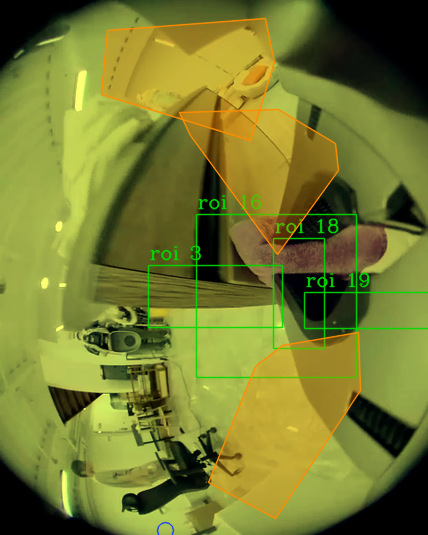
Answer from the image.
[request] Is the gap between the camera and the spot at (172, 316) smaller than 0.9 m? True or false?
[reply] False
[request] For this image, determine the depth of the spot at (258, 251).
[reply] 0.09 m
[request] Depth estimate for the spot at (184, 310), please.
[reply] 1.62 m
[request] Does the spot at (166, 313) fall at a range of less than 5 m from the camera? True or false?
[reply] True
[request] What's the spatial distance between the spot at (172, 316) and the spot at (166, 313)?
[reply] 0.36 m
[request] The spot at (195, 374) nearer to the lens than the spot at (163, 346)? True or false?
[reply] True
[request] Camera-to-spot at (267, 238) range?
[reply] 0.10 m
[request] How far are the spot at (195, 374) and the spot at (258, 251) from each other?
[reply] 1.71 m
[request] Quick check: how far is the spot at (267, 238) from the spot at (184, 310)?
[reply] 1.70 m
